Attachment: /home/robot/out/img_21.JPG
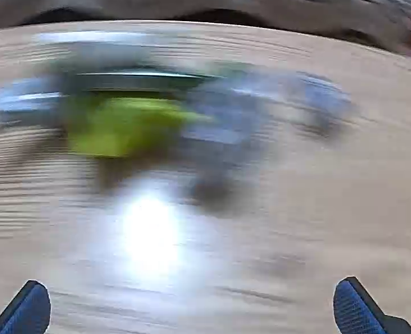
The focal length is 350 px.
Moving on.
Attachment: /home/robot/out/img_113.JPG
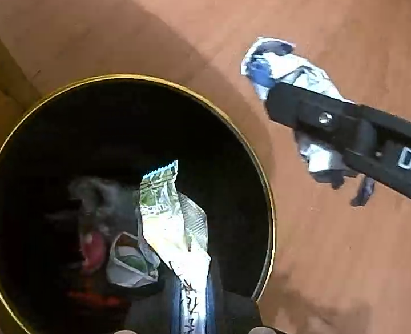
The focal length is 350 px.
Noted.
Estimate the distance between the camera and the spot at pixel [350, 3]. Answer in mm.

About 1071 mm.

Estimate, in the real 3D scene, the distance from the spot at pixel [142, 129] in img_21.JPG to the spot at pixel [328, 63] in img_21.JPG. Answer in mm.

About 301 mm.

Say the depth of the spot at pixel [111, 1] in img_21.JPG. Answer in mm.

About 740 mm.

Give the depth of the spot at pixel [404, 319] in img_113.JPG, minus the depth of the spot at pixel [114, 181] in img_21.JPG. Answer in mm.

572 mm.

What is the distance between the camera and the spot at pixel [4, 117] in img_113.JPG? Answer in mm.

About 570 mm.

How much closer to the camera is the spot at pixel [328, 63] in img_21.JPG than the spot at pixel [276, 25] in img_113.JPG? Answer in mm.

437 mm.

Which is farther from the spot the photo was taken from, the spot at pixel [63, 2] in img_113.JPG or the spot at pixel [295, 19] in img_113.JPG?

The spot at pixel [295, 19] in img_113.JPG.

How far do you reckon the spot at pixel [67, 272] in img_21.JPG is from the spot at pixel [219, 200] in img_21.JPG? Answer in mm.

About 114 mm.

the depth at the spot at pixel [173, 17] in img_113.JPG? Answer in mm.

About 749 mm.

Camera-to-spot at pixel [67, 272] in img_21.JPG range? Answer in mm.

About 189 mm.

